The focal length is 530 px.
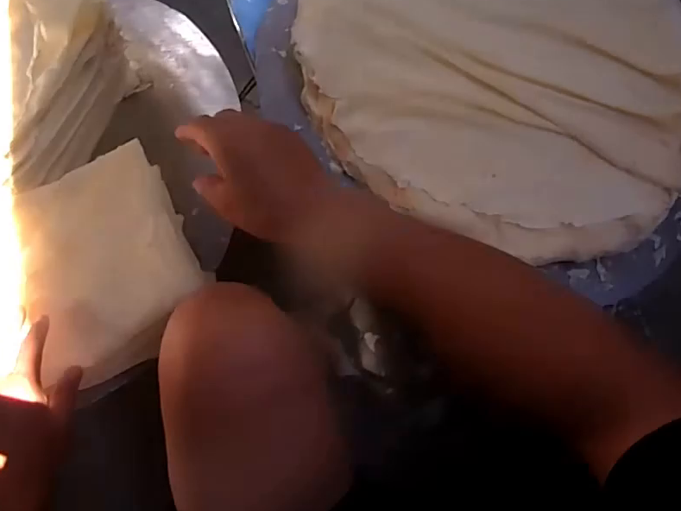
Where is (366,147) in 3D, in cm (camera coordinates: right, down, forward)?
(2.6, -10.6, 52.0)

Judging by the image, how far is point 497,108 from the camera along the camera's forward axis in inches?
20.63

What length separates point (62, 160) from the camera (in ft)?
1.743

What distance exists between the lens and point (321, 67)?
0.530m

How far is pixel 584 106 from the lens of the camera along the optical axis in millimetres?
522

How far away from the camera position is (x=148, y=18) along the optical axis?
0.646 m

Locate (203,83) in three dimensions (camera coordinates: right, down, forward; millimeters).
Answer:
(-174, -213, 628)

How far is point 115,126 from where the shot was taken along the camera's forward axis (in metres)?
0.588

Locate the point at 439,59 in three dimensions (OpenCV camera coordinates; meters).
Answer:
(0.107, -0.207, 0.534)

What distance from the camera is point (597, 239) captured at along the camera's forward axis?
0.502 metres

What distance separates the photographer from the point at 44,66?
1.475 feet

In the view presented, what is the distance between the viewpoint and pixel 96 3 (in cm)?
46.5

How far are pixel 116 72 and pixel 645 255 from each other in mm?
647
